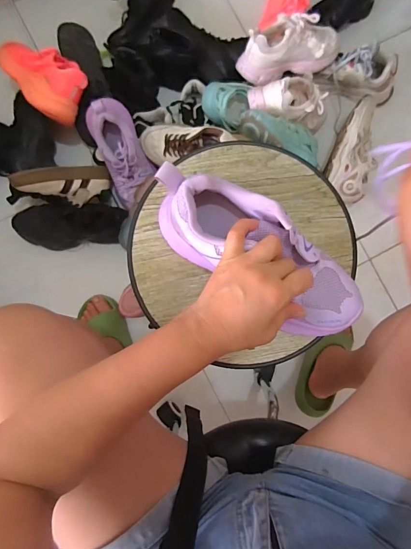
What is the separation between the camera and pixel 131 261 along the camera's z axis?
425 mm

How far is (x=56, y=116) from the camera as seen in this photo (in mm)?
735

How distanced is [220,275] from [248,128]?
49.5 cm

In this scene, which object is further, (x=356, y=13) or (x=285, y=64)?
(x=356, y=13)

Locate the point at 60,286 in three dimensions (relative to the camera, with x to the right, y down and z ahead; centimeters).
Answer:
(-34.2, 3.5, 86.1)

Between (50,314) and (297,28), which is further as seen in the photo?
(297,28)

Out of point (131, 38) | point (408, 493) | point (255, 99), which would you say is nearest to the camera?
point (408, 493)

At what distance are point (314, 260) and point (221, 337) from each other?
13.0 centimetres

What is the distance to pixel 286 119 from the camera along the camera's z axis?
73.6 cm

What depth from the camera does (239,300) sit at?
309 millimetres

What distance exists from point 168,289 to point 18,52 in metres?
0.69

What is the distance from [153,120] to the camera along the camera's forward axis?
813mm

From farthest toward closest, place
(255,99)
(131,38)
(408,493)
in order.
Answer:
(131,38)
(255,99)
(408,493)

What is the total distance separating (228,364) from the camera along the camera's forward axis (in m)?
0.41

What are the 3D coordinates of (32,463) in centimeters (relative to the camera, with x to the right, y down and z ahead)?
(-12.8, 14.3, 26.2)

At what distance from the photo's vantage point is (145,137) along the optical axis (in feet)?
2.54

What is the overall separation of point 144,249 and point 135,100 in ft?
1.81

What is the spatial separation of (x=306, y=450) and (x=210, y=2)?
1032 mm

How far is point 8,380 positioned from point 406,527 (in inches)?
17.42

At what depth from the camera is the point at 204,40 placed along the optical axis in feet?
2.61

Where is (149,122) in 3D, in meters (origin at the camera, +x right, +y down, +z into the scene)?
(-0.121, -0.341, 0.813)

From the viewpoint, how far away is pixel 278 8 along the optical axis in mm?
828

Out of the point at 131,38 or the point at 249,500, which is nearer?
the point at 249,500
